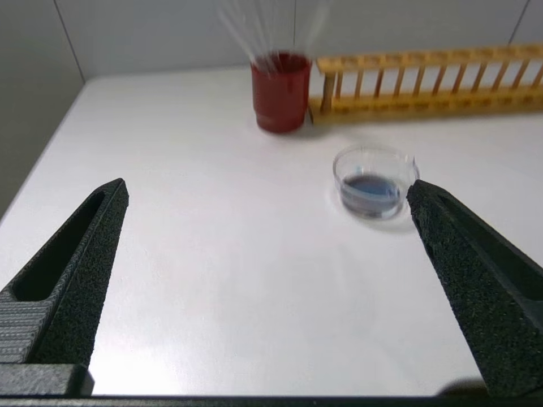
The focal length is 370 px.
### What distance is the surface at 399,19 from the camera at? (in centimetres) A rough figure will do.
Roughly 65 centimetres from the viewpoint.

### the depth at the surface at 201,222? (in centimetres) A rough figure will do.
Maybe 40 centimetres.

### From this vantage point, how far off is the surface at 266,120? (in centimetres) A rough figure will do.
51 centimetres or so.

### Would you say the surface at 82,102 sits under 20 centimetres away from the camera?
no

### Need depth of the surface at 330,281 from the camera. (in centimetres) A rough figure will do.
Roughly 34 centimetres from the viewpoint.

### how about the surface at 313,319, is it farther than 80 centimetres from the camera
no

